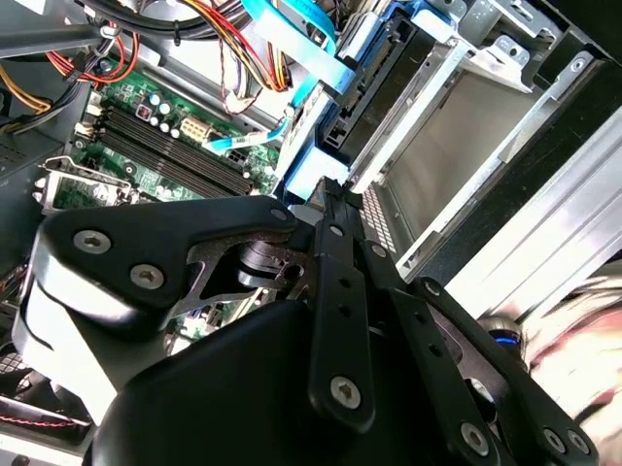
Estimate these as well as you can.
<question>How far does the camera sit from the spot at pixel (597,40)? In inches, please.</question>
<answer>5.7 in</answer>
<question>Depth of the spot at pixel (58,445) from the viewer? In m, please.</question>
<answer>0.282 m</answer>
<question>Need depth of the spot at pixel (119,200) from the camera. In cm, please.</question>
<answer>34.4 cm</answer>
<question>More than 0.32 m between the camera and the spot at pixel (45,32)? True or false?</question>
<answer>False</answer>
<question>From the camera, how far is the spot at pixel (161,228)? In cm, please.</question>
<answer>8.4 cm</answer>
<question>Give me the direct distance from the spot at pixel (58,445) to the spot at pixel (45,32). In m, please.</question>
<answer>0.282 m</answer>
